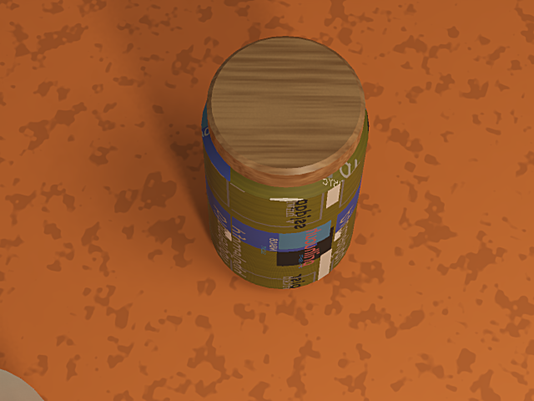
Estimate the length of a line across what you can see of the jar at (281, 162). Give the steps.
Real span: about 6.8 cm
Endpoints: (204, 168), (365, 156)
Apparent span = sqrt((365 - 204)^2 + (168 - 156)^2) = 161 px
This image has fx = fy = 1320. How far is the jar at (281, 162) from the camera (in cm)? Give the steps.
Distance from the camera = focal length * real span / apparent span = 1320 * 6.8 / 161 = 55.8 cm
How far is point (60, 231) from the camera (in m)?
0.643
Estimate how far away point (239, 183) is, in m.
0.538
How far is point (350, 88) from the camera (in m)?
0.536
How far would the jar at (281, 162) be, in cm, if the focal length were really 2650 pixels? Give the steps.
Distance from the camera = focal length * real span / apparent span = 2650 * 6.8 / 161 = 111.9 cm
